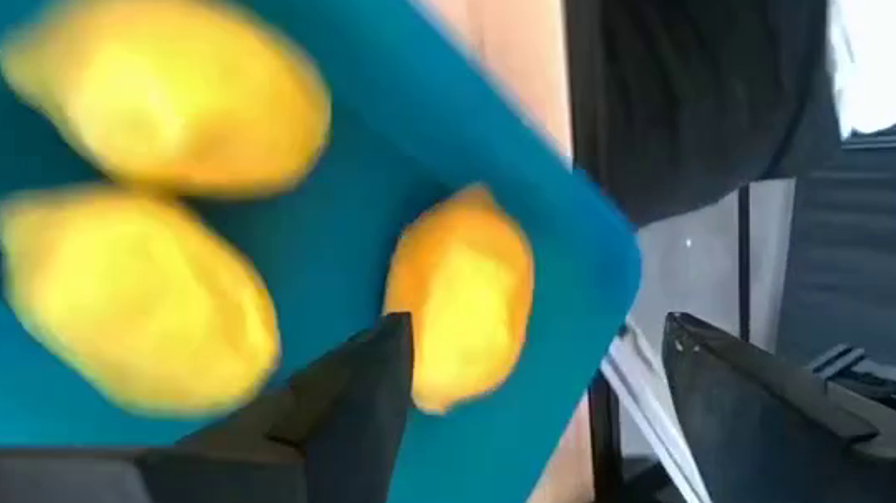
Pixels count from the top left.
Q1. On screen, must the teal basket near column 428, row 136 move down or up to reach the yellow lemon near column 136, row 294?
A) up
B) down
A1. B

Q2. The teal basket near column 428, row 136 is fixed in place. Closer to the camera or farther from it: which way does the yellow lemon have to go to reach it?
A) farther
B) closer
A2. A

Q3. Which direction, right or left, would a robot push the teal basket near column 428, row 136 to get it to the yellow lemon?
A) left
B) right
A3. A

